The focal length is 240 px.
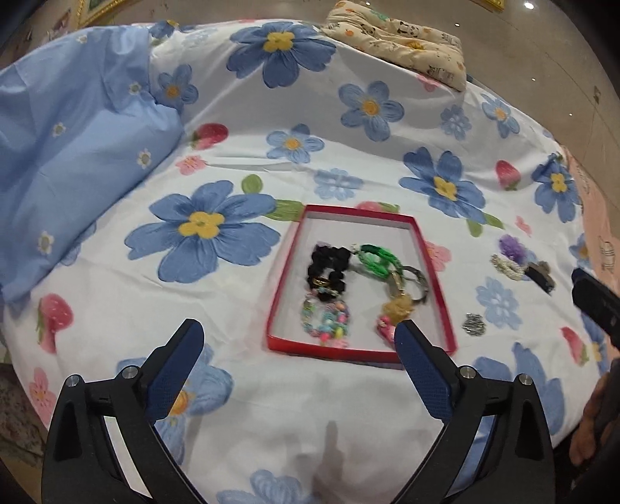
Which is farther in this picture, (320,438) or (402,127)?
(402,127)

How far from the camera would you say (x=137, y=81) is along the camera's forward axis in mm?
465

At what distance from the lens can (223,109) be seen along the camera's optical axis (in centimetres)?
54.1

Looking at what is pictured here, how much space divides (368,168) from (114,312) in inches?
23.52

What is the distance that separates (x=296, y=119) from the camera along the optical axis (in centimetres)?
54.7

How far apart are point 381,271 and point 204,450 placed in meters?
0.300

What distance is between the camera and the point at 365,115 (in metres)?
0.517

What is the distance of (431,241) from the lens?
0.398 meters

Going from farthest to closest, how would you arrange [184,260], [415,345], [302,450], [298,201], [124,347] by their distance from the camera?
[298,201] → [184,260] → [124,347] → [302,450] → [415,345]

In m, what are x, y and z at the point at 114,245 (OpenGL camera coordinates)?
(-0.328, 0.018, -0.333)

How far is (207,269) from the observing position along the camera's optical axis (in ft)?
1.068

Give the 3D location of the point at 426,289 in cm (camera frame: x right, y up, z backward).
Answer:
(17.8, -4.7, -29.8)

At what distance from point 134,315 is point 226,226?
215mm

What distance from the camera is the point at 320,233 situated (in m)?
0.412

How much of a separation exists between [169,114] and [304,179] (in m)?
0.441

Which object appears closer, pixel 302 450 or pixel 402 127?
pixel 302 450

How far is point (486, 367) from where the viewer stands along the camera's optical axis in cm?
19.5

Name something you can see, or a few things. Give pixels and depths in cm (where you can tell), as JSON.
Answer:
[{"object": "cream patterned cushion", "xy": [399, 43]}, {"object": "shallow red-rimmed rectangular cardboard tray", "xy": [438, 291], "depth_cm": 28.0}, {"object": "black hair clip", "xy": [543, 277]}, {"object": "light-blue pillow", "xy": [74, 155]}, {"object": "black scrunchie", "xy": [328, 268], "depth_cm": 33.2}, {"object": "pearl clip", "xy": [508, 268]}]
